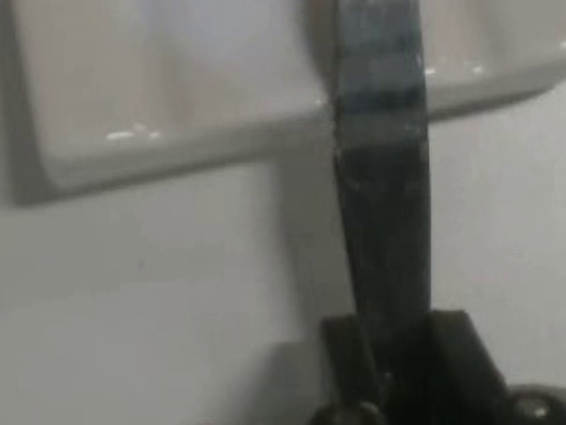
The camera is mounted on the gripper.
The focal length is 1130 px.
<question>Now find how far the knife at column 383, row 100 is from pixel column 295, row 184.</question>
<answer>27 millimeters</answer>
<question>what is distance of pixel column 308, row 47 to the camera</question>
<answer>203 millimeters</answer>
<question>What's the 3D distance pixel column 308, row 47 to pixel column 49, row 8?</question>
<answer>47 millimeters</answer>
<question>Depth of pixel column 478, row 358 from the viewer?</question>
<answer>165 millimeters</answer>
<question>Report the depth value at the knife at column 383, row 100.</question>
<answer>202 millimeters</answer>
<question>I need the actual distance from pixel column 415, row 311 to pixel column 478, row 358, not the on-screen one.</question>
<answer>28 millimeters</answer>
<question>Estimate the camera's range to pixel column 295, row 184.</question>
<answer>219 millimeters</answer>
